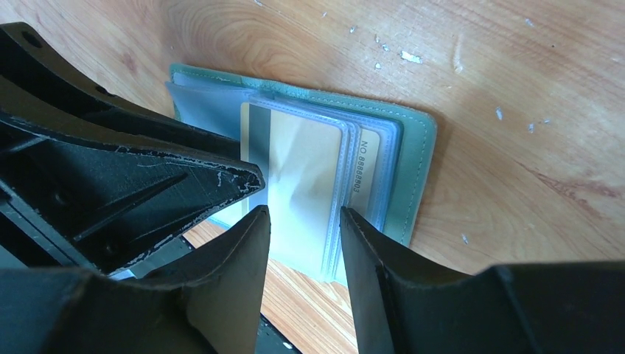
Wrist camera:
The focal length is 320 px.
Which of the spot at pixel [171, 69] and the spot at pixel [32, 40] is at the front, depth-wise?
spot at pixel [32, 40]
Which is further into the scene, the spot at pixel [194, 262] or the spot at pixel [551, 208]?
spot at pixel [551, 208]
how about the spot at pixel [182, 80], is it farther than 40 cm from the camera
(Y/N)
N
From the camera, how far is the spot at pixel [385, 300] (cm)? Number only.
7.9
